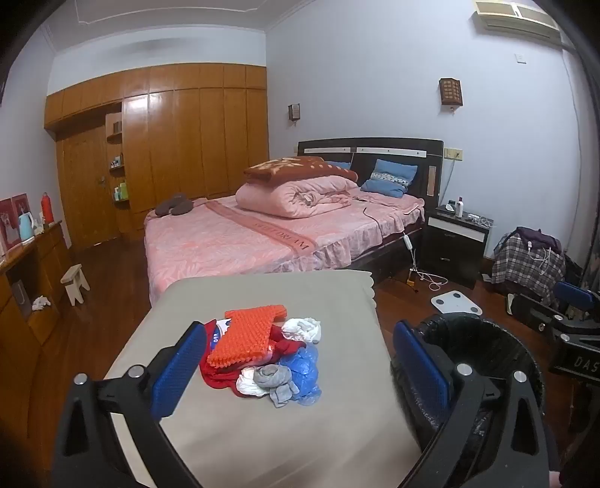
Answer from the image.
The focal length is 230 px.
Okay, how far behind the orange bumpy sheet located at 244,336 does the dark nightstand located at 454,240 sit? In cm, please.
Answer: 100.6 cm
How far is the blue plastic bag located at 302,370 from where the picture was taken? In cm, please.
Answer: 32.2 cm
Given the pink bed located at 244,233 and the surface at 241,206, return the one closer to the camera.
Answer: the pink bed located at 244,233
how far is the dark nightstand located at 454,240 from the pink bed located at 244,233 in real life
In cm, please.
Answer: 138.1 cm
Tell me if the surface at 435,359 is farther away than the beige-covered table located at 263,432. Return a boolean.
Answer: false
What is the depth value of the grey sock-like rag located at 274,377? In cm, please.
Answer: 28.5 cm
